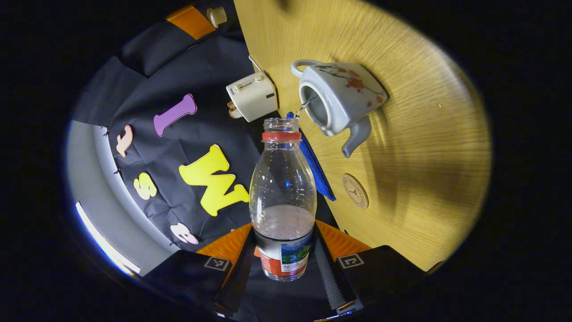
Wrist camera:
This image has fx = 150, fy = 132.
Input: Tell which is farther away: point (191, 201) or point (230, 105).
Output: That would be point (191, 201).
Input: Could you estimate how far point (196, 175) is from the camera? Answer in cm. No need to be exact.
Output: 61cm or so.
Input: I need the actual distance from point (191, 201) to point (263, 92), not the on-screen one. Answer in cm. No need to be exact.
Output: approx 72cm
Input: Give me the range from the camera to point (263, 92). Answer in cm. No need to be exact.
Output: Point (263, 92) sits about 37cm away.
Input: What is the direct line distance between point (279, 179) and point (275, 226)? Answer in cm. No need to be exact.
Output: About 4cm apart.
